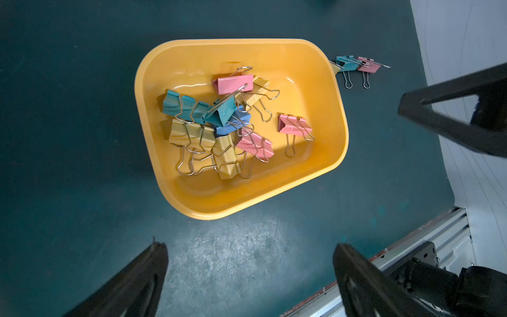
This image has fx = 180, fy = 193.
Operator: Can I get the width of the yellow clip seen at column 224, row 153? Answer in a sentence.
Robot: The width of the yellow clip seen at column 224, row 153 is 2.8 centimeters.
Operator: In this picture, how far from the camera is the yellow clip seen at column 224, row 153? Answer in a sentence.
Robot: Looking through the camera, the yellow clip seen at column 224, row 153 is about 22.0 centimeters away.
